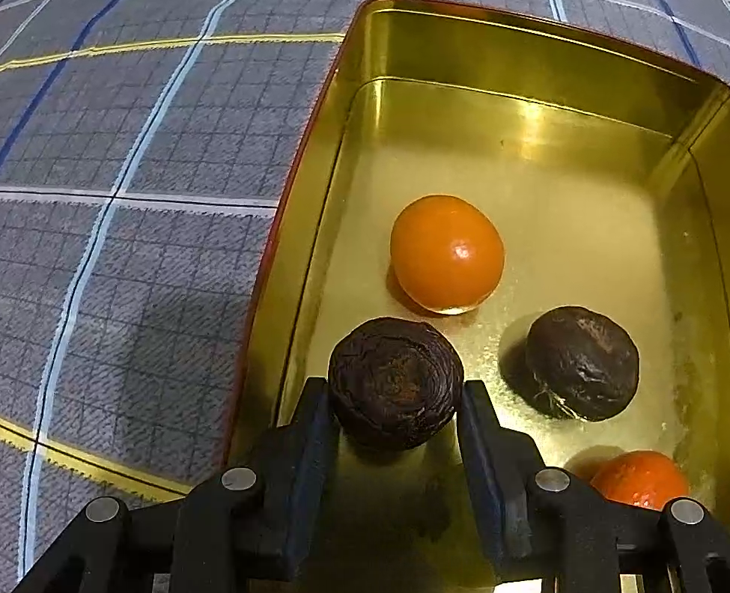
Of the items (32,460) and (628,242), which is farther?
(628,242)

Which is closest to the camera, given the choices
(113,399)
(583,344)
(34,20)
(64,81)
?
(583,344)

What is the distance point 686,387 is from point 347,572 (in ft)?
0.454

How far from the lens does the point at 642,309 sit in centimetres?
15.5

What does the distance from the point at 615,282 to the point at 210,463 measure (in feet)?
0.526

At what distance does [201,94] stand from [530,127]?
15.8 cm

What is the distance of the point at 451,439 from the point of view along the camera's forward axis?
13.9 cm

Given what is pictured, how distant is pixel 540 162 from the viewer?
0.590ft

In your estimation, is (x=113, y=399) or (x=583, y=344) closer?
(x=583, y=344)

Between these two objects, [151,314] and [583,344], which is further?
[151,314]

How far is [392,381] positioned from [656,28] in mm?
310

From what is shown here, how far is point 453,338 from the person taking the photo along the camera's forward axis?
152 millimetres

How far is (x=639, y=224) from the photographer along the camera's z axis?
16.9cm

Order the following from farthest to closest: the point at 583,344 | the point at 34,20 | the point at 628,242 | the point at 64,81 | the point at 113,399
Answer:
the point at 34,20
the point at 64,81
the point at 628,242
the point at 113,399
the point at 583,344

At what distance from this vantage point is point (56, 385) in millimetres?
146

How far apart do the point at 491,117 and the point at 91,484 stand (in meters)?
0.221

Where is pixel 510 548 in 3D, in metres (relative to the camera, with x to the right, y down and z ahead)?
(0.022, 0.041, 0.063)

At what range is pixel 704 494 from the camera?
0.126m

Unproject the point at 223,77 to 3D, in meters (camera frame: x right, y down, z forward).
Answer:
(-0.073, -0.109, 0.206)

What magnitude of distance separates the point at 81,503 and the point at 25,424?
0.041m

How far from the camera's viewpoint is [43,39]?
9.36 inches

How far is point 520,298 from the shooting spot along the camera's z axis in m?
0.157

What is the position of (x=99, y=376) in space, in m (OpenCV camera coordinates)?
(-0.098, 0.031, 0.149)
